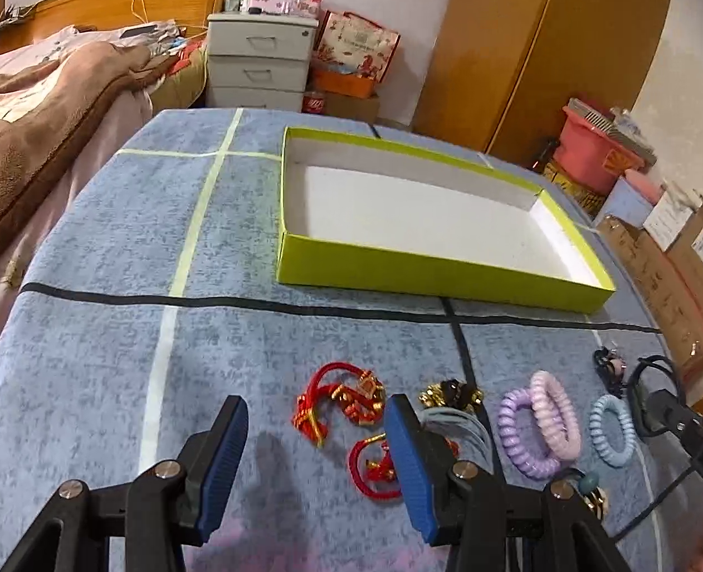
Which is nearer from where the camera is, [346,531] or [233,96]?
[346,531]

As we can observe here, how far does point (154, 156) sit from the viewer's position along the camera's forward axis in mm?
247

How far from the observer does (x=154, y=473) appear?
0.064 m

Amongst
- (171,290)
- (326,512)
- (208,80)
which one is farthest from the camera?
(208,80)

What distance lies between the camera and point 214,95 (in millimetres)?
1108

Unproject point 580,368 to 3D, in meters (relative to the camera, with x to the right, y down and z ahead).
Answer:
(0.170, 0.055, 0.205)

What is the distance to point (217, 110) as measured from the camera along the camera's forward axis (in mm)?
338

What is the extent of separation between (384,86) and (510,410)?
71.89 inches

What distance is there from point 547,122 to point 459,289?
44.24 inches

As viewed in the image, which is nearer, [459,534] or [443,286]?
[459,534]

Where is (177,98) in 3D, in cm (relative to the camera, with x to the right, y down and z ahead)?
(-53.7, -62.3, 88.4)

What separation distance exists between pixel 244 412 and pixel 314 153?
0.761 ft

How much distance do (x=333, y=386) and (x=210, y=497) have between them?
0.282ft

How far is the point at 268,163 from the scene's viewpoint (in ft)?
0.892

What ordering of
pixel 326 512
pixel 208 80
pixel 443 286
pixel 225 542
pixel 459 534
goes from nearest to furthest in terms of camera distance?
pixel 459 534, pixel 225 542, pixel 326 512, pixel 443 286, pixel 208 80

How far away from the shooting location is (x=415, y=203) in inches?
11.00

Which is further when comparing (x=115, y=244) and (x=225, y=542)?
(x=115, y=244)

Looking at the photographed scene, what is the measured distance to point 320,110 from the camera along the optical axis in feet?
4.543

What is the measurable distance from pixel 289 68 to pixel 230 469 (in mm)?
1346

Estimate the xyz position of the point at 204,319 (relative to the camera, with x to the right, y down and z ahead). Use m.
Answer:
(-0.071, 0.015, 0.155)

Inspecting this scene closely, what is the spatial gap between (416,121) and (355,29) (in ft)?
1.968

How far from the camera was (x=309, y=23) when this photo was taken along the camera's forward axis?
965mm

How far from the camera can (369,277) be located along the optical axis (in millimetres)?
186
